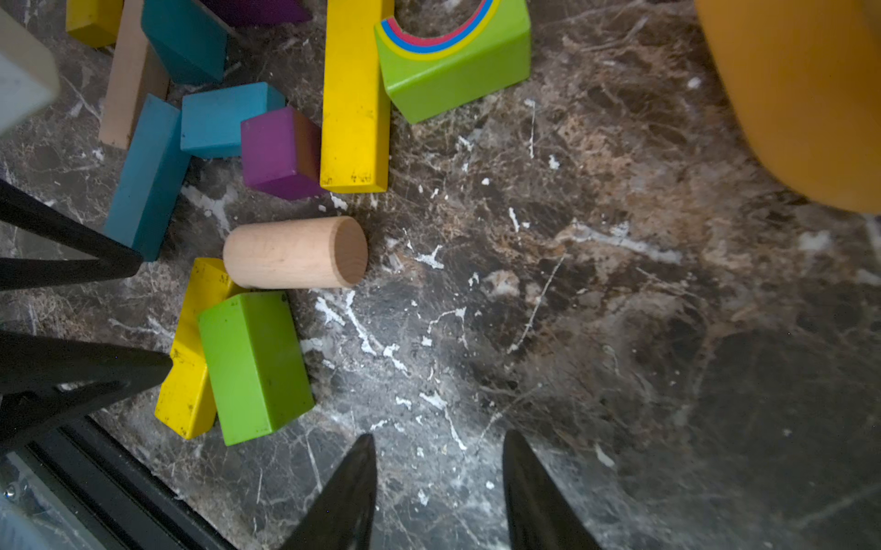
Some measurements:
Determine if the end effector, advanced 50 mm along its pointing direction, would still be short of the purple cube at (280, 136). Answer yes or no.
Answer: Yes
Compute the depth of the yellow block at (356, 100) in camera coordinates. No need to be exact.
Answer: 143 mm
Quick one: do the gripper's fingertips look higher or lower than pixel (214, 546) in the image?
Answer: Higher
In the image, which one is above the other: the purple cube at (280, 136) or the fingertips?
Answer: The purple cube at (280, 136)
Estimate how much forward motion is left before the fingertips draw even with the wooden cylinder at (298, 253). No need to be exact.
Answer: 59 mm
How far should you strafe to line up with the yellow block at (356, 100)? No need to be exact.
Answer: 39 mm left
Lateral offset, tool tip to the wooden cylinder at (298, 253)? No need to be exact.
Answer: 61 mm left
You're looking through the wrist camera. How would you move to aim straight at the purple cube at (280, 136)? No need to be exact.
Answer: 72 mm left and 77 mm up
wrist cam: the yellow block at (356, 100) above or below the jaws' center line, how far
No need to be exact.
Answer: 91 mm up
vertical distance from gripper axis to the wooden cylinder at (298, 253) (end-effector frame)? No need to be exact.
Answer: 36 mm up
